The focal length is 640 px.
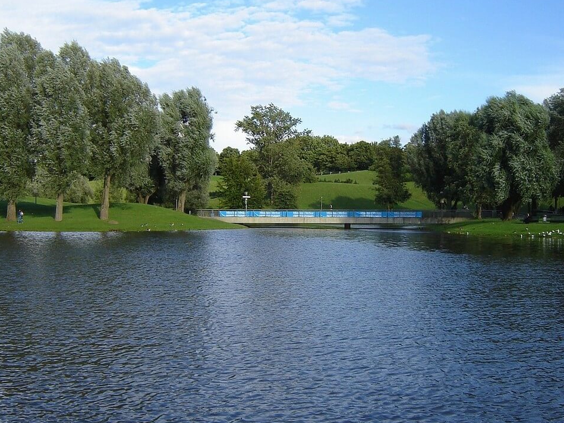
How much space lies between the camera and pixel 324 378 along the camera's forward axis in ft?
58.6

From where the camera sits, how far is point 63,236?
74.5 metres

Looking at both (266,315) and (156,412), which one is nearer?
(156,412)

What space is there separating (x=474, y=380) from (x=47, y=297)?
21072 mm

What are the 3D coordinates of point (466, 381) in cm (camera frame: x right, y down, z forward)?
(517, 476, 1766)

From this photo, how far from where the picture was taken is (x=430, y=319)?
85.2 feet

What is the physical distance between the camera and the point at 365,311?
27796 millimetres

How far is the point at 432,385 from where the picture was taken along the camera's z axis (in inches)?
681

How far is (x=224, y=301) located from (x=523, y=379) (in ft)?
50.8

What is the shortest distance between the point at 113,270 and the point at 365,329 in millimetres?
22263

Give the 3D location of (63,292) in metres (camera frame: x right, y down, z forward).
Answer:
(-10.96, 4.07, 32.18)

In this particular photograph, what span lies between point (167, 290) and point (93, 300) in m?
4.49

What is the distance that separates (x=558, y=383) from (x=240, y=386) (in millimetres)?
8845

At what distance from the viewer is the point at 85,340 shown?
22.3m

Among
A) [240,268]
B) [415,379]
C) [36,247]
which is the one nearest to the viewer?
[415,379]

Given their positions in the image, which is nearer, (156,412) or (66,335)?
(156,412)

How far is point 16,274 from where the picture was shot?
38.6 meters

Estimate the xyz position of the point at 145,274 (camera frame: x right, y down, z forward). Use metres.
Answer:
(-8.44, 3.90, 39.71)

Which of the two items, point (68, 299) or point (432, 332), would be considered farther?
point (68, 299)

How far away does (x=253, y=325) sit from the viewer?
81.3ft

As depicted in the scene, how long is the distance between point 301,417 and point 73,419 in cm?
531

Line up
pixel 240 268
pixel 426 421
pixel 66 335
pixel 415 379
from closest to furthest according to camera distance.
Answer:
1. pixel 426 421
2. pixel 415 379
3. pixel 66 335
4. pixel 240 268

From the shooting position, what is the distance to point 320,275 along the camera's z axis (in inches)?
1580
